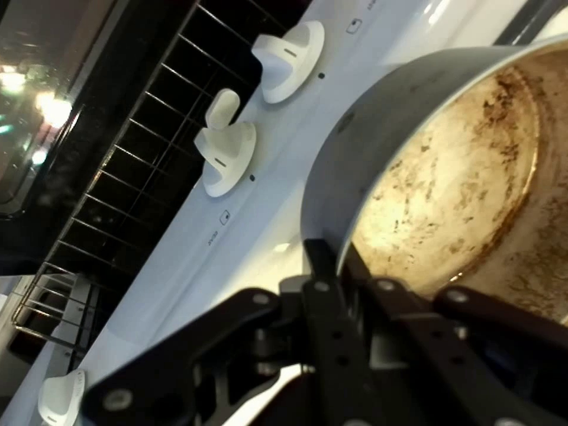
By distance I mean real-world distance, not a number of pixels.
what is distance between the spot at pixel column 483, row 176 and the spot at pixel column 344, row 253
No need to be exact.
approximately 12 cm

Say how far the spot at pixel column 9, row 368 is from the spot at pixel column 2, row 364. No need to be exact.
approximately 2 cm

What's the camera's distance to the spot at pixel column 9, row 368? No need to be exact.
approximately 106 cm

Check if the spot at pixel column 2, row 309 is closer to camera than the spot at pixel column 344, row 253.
nope

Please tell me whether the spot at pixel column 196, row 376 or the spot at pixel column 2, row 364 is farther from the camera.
the spot at pixel column 2, row 364

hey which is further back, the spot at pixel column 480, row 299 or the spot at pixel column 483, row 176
the spot at pixel column 483, row 176

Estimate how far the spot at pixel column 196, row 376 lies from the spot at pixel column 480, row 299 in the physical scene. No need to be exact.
approximately 8 cm

